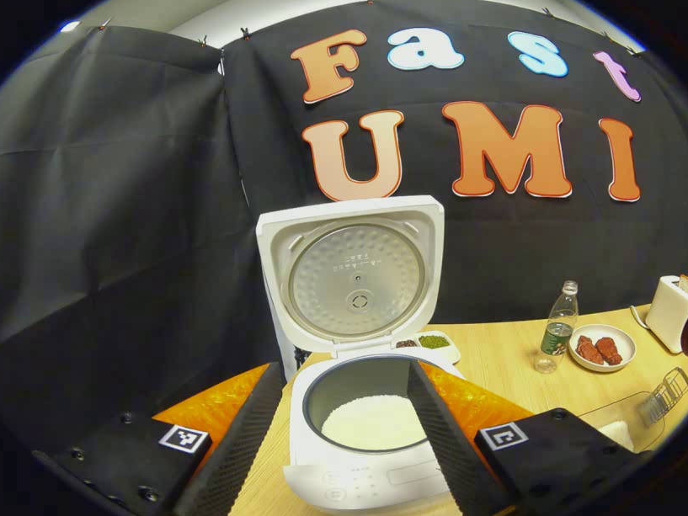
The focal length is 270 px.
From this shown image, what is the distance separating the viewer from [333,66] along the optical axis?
2.242ft

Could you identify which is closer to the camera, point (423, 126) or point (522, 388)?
point (522, 388)

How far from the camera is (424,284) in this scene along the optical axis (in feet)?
1.240

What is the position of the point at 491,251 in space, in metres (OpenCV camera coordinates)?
(0.408, -0.022, 0.666)

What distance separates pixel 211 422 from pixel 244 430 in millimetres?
13

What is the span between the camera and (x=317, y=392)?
335 millimetres

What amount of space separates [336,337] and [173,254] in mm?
542

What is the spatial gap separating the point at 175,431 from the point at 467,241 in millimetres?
755

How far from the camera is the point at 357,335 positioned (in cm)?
41.2

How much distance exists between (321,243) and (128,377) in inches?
24.89

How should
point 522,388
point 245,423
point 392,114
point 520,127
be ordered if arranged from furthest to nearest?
1. point 392,114
2. point 520,127
3. point 522,388
4. point 245,423

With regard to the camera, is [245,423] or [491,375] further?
[491,375]

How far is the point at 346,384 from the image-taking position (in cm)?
38.5

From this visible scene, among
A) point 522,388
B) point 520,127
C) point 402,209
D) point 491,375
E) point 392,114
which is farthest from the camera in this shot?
point 392,114

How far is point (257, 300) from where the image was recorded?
0.997m

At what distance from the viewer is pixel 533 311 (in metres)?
0.651

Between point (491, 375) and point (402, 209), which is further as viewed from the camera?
point (491, 375)

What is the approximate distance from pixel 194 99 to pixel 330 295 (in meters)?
0.916

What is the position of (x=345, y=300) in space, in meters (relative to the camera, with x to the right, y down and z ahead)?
(0.002, 0.070, 0.378)

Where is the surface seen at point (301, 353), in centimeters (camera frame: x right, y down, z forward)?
(-19.5, 50.9, 117.1)

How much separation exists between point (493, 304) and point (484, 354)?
0.234m

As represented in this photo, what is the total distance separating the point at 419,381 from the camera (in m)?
0.121

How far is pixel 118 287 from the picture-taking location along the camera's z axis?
46.6 centimetres
